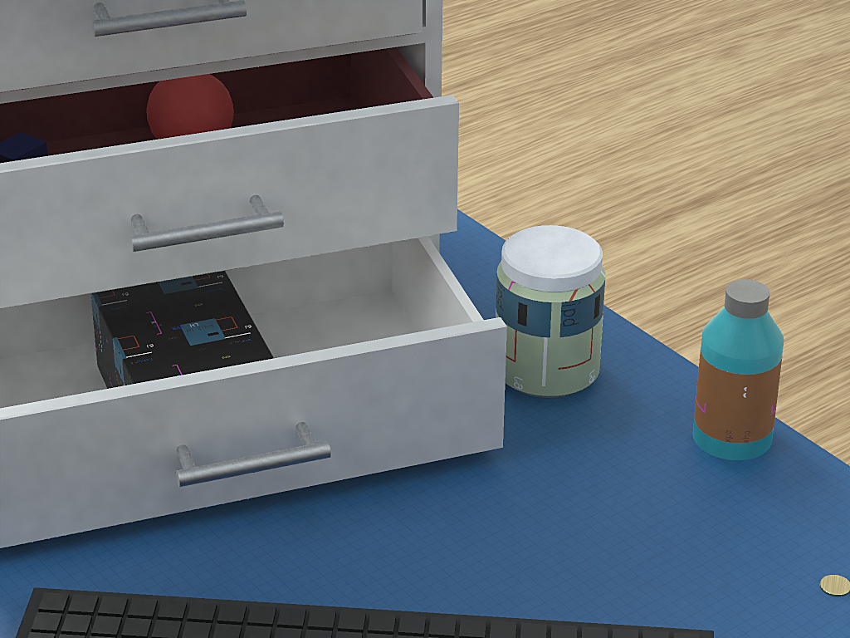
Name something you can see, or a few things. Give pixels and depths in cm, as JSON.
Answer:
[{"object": "bottle", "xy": [739, 375], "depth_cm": 147.5}, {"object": "coin", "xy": [835, 586], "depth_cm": 139.8}]

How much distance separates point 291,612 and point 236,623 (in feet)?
0.117

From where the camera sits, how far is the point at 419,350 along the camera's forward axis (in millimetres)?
1432

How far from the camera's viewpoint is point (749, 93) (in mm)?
3847

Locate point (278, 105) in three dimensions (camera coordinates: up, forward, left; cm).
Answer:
(16.6, 166.9, 11.4)

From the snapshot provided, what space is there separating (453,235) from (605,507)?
14.80 inches

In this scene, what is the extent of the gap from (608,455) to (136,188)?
0.384m

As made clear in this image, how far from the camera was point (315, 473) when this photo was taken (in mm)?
1458

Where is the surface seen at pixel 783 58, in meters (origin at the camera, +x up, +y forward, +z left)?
(0.482, 3.967, -0.663)

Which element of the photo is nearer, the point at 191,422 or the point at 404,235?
the point at 191,422

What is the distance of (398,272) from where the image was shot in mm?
1646

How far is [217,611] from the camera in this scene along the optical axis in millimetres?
1355

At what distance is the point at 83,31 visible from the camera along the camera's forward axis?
1428mm

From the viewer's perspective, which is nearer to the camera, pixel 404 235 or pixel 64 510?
pixel 64 510

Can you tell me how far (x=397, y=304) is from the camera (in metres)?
1.653

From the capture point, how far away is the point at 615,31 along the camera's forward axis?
13.309ft

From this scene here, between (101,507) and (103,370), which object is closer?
(101,507)

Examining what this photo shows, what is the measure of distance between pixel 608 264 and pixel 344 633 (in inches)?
81.37
